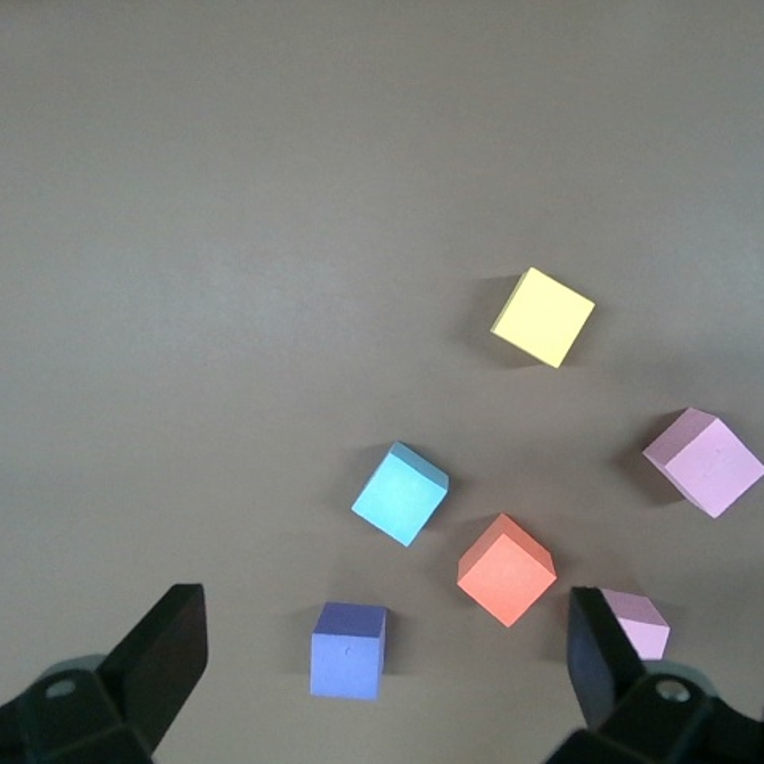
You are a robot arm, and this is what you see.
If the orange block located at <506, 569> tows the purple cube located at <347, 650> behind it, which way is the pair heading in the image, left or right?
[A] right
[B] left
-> A
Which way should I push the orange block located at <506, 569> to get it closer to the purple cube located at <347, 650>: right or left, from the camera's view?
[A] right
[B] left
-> B
